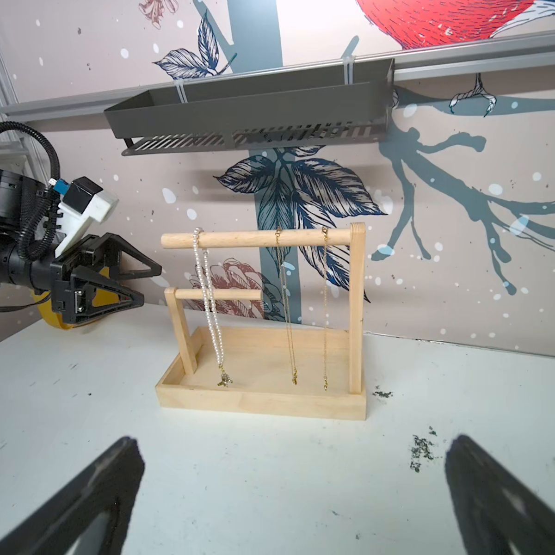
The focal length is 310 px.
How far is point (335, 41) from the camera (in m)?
0.47
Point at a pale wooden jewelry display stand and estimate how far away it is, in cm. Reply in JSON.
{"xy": [297, 399], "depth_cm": 42.8}
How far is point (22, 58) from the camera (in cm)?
63.9
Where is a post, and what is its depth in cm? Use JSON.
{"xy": [359, 232], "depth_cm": 33.4}
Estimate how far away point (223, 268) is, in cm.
69.3
